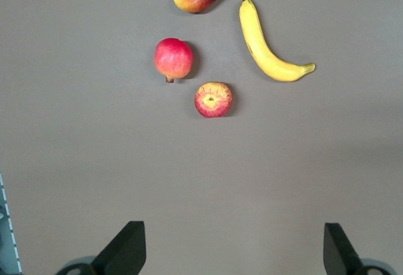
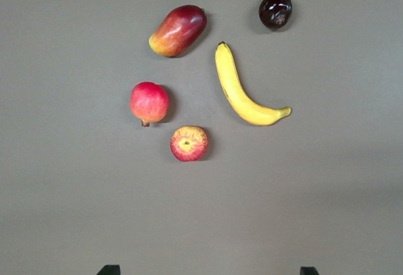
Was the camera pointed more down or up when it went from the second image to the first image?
down
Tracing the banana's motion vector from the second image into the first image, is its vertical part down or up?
up
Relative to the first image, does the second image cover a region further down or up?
up
